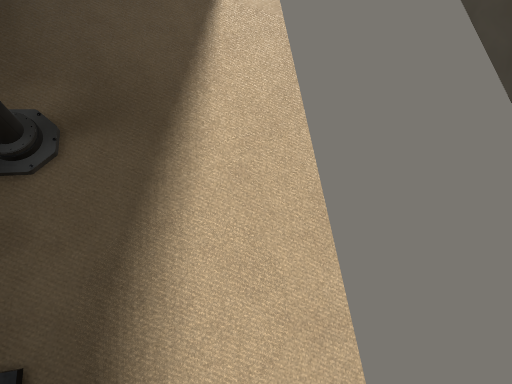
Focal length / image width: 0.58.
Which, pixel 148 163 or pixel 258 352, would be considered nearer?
pixel 258 352

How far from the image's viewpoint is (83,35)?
2.302 metres

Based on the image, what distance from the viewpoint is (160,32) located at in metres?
2.459

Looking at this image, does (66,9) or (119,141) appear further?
(66,9)

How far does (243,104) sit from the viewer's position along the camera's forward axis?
7.791 feet

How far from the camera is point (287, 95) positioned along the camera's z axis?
2.495m

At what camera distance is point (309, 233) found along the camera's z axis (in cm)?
210.5

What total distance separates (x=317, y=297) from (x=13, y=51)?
2.711 meters

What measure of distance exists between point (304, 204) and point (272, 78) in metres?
1.118

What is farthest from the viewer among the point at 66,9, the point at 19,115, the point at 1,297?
the point at 66,9

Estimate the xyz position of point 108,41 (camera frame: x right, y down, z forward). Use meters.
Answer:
(-1.138, -1.161, 2.328)

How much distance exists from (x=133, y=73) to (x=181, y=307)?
171.9 centimetres

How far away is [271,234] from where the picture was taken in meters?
2.047

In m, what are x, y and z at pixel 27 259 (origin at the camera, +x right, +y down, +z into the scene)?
(-1.293, 0.382, 1.707)

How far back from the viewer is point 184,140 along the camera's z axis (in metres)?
2.163

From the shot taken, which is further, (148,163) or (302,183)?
(302,183)

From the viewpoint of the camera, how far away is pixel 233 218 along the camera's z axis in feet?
6.670

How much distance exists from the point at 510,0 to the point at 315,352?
12.365 feet

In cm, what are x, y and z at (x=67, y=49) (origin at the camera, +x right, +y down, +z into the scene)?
(-139.4, -105.4, 223.1)

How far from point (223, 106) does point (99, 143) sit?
0.919m

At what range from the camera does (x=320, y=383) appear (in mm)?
1786

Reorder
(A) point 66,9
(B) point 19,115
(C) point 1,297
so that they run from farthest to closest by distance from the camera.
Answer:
(A) point 66,9, (B) point 19,115, (C) point 1,297

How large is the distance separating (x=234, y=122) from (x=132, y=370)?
171.2 cm
